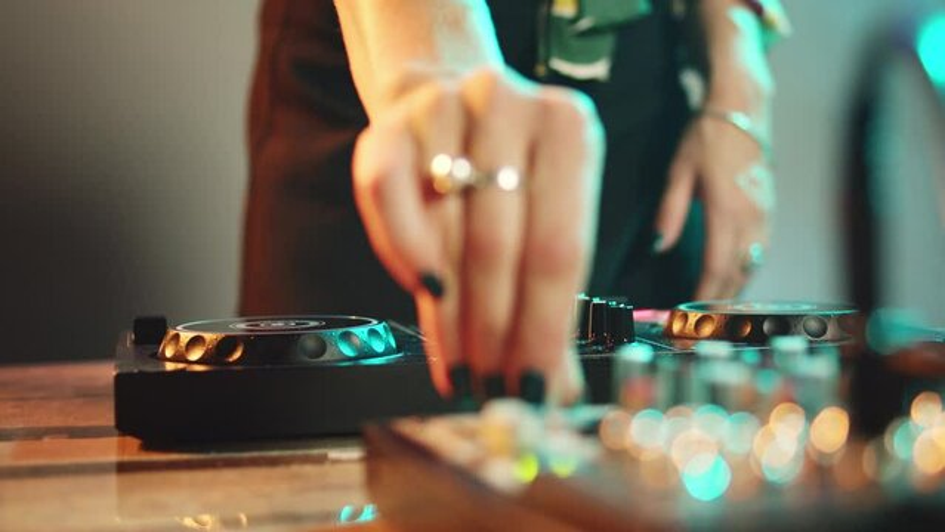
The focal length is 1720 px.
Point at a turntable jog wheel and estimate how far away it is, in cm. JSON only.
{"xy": [278, 340], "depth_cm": 90.4}
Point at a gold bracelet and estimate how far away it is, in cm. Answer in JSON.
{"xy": [741, 126], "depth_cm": 136.5}
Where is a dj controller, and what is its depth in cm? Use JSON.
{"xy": [380, 367], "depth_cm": 90.2}
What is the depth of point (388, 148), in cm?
78.4
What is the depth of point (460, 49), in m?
0.89
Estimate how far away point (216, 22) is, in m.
1.75
